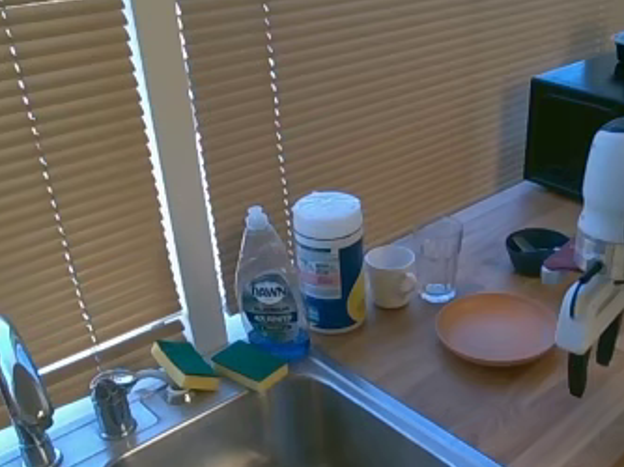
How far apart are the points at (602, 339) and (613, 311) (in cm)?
9.2
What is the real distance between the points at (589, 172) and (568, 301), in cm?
14.7
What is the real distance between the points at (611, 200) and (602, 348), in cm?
26.2
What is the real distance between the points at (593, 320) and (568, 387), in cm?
13.1
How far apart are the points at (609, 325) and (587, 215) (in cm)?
19.6
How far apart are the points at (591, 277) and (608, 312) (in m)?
0.076
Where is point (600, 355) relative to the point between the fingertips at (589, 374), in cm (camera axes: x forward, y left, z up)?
2.6, -2.2, 2.2
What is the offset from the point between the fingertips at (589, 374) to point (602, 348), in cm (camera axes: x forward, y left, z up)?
1.9, -2.3, 3.3
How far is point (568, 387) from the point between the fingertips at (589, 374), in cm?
4.9
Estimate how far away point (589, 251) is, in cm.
86.9
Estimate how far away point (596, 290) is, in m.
0.853
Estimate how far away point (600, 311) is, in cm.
88.0
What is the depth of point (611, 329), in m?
0.991
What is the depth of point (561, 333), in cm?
86.9
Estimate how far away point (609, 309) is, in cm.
90.8
